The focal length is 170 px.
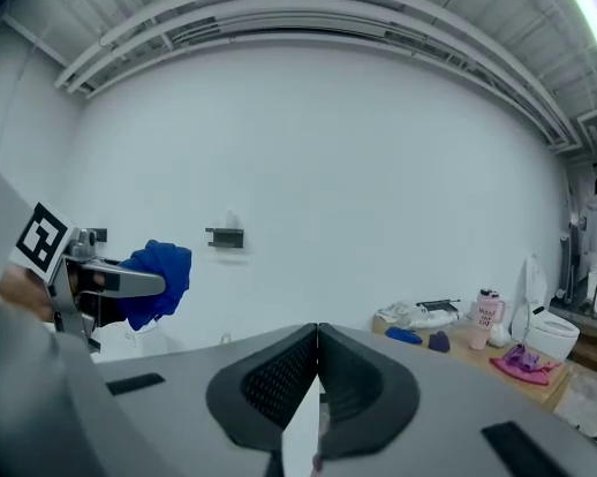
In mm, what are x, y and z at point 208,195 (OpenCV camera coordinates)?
(-464, -221, 844)

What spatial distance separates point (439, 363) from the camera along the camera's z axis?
0.166ft

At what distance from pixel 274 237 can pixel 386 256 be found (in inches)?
22.45

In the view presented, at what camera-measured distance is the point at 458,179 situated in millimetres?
789

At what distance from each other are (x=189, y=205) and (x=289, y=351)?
98.3cm

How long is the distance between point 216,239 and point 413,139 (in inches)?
46.77

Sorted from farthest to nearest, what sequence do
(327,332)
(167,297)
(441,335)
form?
(441,335)
(167,297)
(327,332)

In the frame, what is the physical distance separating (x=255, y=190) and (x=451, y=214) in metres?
1.106

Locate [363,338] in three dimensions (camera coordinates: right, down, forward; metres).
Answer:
(0.035, 0.055, 0.083)

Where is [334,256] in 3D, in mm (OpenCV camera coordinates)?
(175, 87, 823)

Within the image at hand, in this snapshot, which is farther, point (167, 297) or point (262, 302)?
point (262, 302)

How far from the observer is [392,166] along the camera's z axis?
0.810m

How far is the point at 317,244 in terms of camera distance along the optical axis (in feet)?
2.709

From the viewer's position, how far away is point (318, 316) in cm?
82.4

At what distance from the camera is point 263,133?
834 millimetres

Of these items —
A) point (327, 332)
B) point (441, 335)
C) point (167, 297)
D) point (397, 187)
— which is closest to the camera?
point (327, 332)

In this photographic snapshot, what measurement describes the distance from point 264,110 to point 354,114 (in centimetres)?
48.8

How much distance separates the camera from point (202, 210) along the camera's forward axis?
0.845m

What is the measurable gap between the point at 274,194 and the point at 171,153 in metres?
0.682

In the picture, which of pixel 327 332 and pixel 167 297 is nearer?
pixel 327 332

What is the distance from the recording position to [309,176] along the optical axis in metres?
0.826

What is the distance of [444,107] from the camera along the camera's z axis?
788 mm
